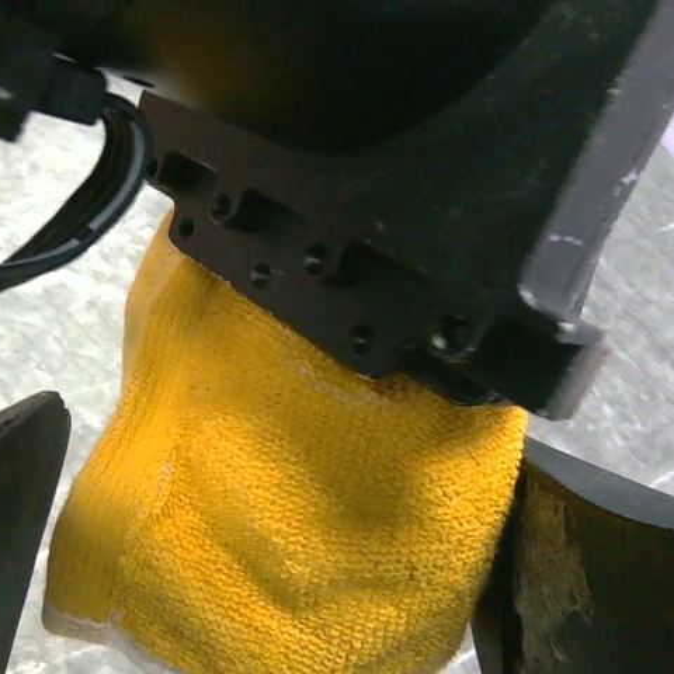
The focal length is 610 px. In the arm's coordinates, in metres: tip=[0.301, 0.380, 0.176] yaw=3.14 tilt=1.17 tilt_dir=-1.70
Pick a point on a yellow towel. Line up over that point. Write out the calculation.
Yellow towel: at (285, 513)
Where the gripper would land: (245, 410)
Error right in the image ≈ -0.007 m (measured in the arm's xy plane; from this camera angle, the point appears right of the landing spot)
Error up in the image ≈ -0.024 m
Image right, in the arm's axes = (cos(yaw), sin(yaw)) = (cos(3.14), sin(3.14)) = (-1.000, 0.002)
Image up, in the arm's axes = (-sin(yaw), cos(yaw)) = (-0.002, -1.000)
Move = error right × image right + error up × image up = -0.007 × (-1.000, 0.002) + (-0.024) × (-0.002, -1.000) = (0.007, 0.024) m
Goal = tip + move = (0.301, 0.380) + (0.007, 0.024) = (0.308, 0.404) m
Distance to move = √(0.007² + 0.024²) = 0.025 m
Already lined up (within 0.02 m)? 0.025 ≥ 0.02, so no
